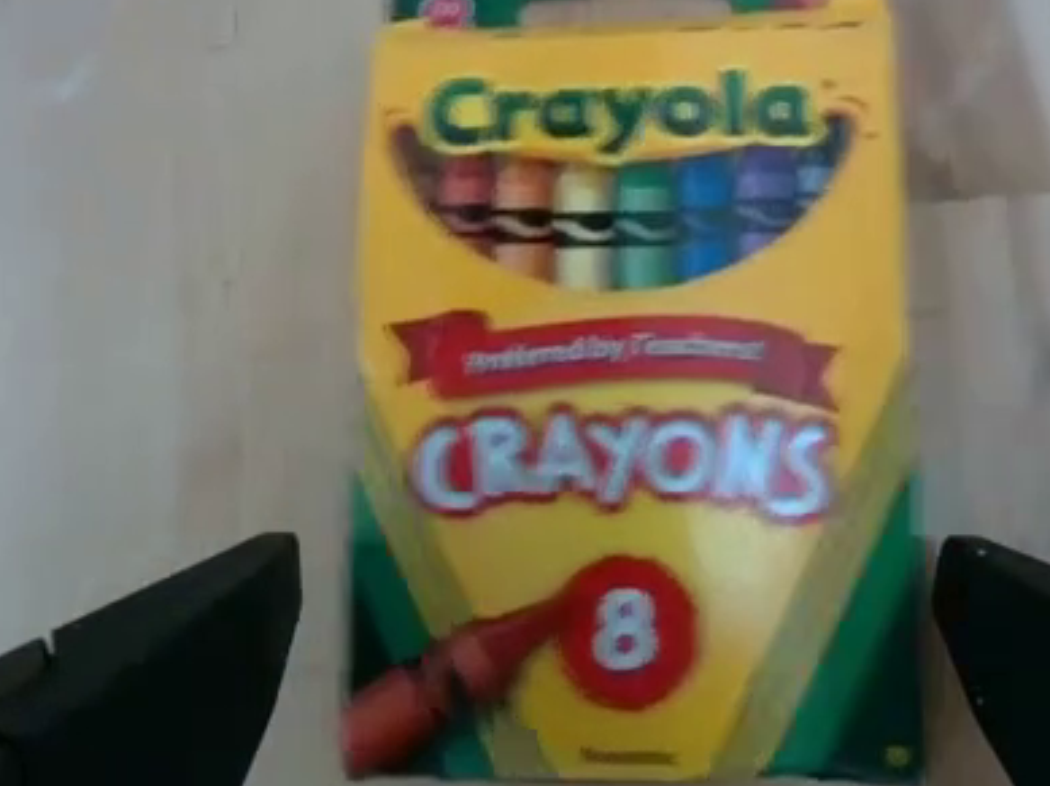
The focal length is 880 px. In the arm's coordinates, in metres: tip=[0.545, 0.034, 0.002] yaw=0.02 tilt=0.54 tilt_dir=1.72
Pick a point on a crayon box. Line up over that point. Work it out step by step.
Crayon box: pixel (635, 582)
Where the gripper would land: (624, 569)
Offset right in the picture ≈ 0.001 m
Offset up in the picture ≈ -0.001 m
Picture right, in the arm's axes = (cos(yaw), sin(yaw)) = (cos(0.02), sin(0.02)) = (1.000, 0.020)
Picture up, in the arm's axes = (-sin(yaw), cos(yaw)) = (-0.020, 1.000)
Move = offset right * picture right + offset up * picture up = 0.001 * (1.000, 0.020) + (-0.001) * (-0.020, 1.000) = (0.001, -0.001) m
Goal = tip + move = (0.545, 0.034) + (0.001, -0.001) = (0.546, 0.033) m
Length of the move = sqrt(0.001^2 + (-0.001)^2) = 0.001 m
Lined up already (within 0.02 m)? 0.001 < 0.02, so yes
